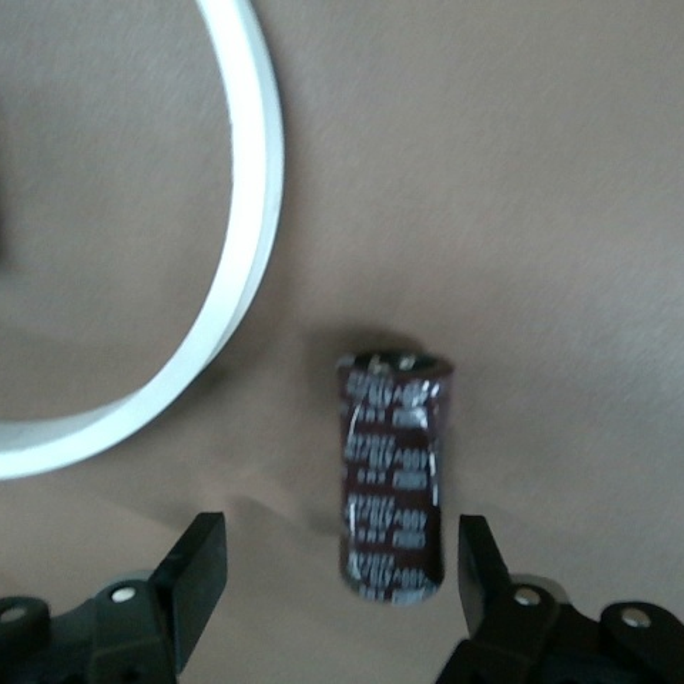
<question>I need to point straight at the dark cylindrical electrolytic capacitor located at <396, 473>. How much left/right, how much up/down?</question>
<answer>16 millimetres right, 33 millimetres up</answer>
